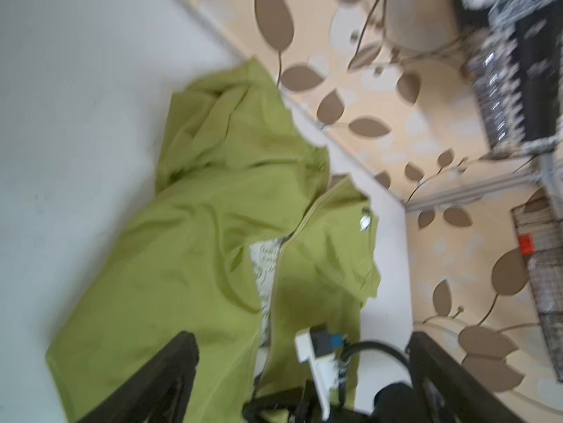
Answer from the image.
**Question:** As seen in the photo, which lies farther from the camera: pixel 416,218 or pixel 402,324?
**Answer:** pixel 416,218

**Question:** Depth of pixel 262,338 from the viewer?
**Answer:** 37.4 cm

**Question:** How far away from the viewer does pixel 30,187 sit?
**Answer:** 25.7 cm

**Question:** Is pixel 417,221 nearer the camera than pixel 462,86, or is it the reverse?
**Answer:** pixel 462,86

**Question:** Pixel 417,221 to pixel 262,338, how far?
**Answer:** 77.8 cm

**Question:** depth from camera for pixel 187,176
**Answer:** 31.3 cm

